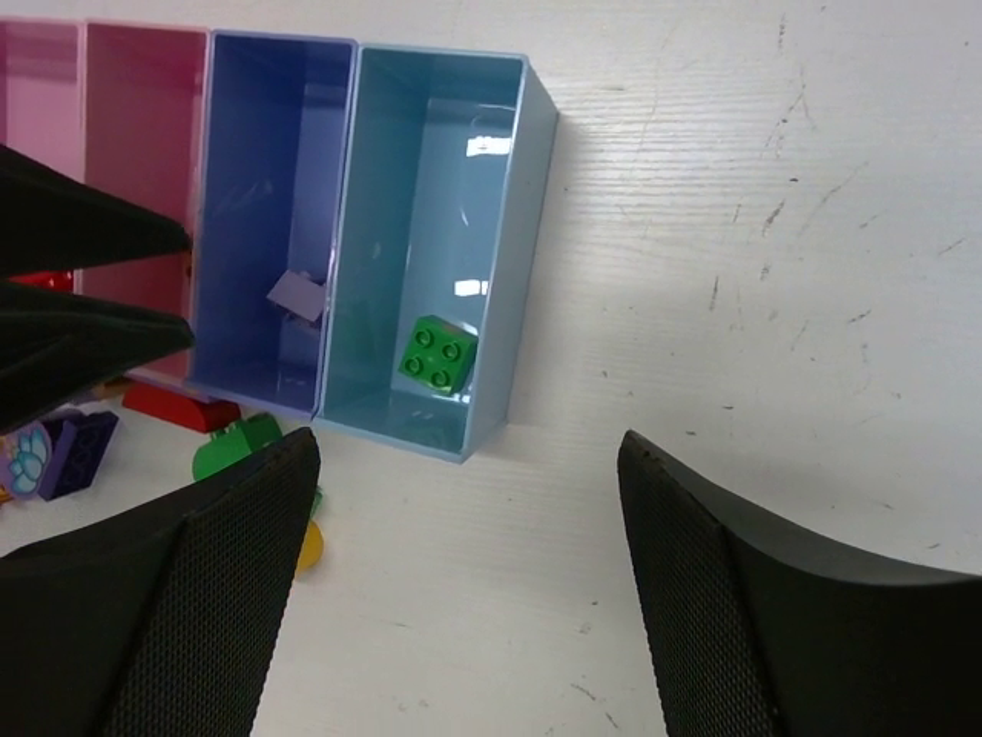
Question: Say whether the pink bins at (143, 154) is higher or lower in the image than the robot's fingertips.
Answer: The pink bins at (143, 154) is higher in the image.

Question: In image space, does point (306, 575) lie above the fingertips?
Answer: No.

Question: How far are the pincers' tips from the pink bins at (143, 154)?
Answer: That's about 0.297 meters.

